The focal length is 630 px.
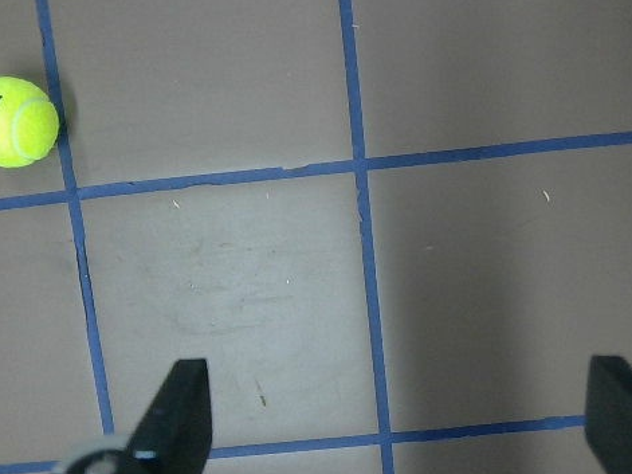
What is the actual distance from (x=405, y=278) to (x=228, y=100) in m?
0.204

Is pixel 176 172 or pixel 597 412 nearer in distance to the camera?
pixel 597 412

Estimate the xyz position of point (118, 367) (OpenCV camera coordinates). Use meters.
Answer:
(-0.168, 0.111, 0.549)

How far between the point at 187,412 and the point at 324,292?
1.309 ft

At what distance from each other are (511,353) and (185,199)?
300 mm

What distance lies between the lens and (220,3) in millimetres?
492

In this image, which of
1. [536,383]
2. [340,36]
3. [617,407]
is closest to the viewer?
[617,407]

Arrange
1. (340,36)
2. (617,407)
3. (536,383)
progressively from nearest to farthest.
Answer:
(617,407) → (340,36) → (536,383)

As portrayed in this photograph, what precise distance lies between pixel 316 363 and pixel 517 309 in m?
0.175

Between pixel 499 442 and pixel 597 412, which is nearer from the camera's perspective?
pixel 597 412

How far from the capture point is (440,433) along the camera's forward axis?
53.9 cm

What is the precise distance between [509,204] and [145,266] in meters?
0.304

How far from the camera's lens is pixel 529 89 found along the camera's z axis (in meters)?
0.486

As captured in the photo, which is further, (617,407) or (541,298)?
(541,298)

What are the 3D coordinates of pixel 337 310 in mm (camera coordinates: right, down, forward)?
(18, 62, 527)

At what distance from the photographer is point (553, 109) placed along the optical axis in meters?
0.487

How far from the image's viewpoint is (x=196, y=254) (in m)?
0.528

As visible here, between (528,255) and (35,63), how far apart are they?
1.400ft

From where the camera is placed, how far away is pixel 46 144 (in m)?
0.492

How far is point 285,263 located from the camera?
20.62 inches

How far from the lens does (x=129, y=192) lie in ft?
1.715

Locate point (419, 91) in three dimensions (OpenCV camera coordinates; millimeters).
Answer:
(82, -115, 493)

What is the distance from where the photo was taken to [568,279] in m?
0.509
